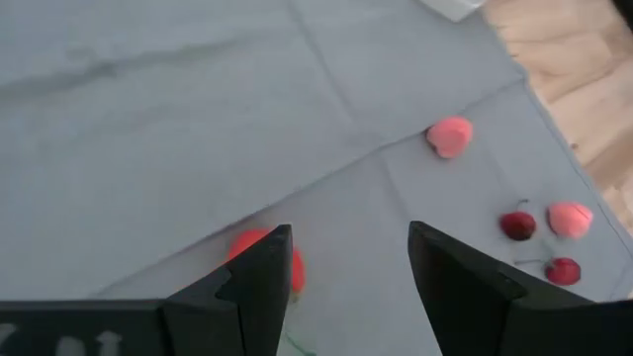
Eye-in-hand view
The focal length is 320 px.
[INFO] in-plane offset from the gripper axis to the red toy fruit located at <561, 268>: Right: 18.7 cm, then down: 10.0 cm
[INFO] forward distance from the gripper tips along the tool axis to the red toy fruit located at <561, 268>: 12.3 cm
